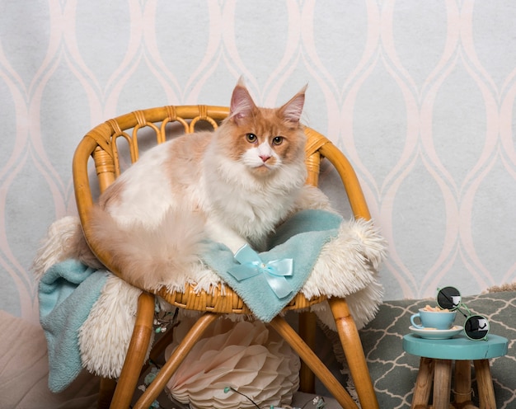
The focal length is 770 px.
**Question:** Not the length, the width: how wide is the maine coon cat?
a) 0.08 m b) 0.25 m c) 0.14 m d) 0.44 m
**Answer:** b

**Question:** How long is the teal satin bow in reality?
a) 0.12 m b) 0.18 m
**Answer:** a

**Question:** What length does the teal ceramic cup have?
a) 0.04 m b) 0.05 m c) 0.08 m d) 0.02 m
**Answer:** c

**Question:** How far does the teal stool top extend at its longest?
a) 0.18 m b) 0.25 m
**Answer:** a

